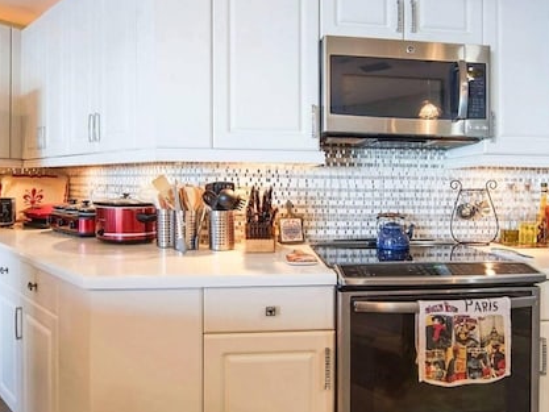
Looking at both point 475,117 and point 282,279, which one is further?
point 475,117

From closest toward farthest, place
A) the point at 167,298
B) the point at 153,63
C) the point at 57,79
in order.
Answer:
1. the point at 167,298
2. the point at 153,63
3. the point at 57,79

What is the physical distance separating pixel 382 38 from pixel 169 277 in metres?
1.29

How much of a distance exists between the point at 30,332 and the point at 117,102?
1038 millimetres

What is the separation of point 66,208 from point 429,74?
1.99 m

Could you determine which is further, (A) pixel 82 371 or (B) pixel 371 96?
(B) pixel 371 96

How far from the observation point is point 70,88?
2.19 m

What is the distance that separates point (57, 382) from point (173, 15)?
148 centimetres

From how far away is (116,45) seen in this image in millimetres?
1852

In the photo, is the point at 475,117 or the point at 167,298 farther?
the point at 475,117

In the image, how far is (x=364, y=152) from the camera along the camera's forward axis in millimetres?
2121

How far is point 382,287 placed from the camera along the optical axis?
1.47 metres

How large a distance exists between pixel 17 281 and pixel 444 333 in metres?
1.77

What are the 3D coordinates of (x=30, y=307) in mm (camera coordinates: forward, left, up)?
(1789, 1003, -415)

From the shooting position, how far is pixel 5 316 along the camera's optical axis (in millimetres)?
2031

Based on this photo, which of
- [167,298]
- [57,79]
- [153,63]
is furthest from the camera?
[57,79]

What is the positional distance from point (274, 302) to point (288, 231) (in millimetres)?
609

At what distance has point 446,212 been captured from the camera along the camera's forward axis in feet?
7.11

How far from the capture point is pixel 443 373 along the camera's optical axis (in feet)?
4.87

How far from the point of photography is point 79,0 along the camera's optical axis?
2.06m

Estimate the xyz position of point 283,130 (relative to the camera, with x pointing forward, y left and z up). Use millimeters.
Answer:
(1733, -41, 318)

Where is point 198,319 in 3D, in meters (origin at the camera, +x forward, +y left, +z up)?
(1.43, 0.25, -0.38)

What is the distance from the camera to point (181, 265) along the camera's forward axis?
1569mm
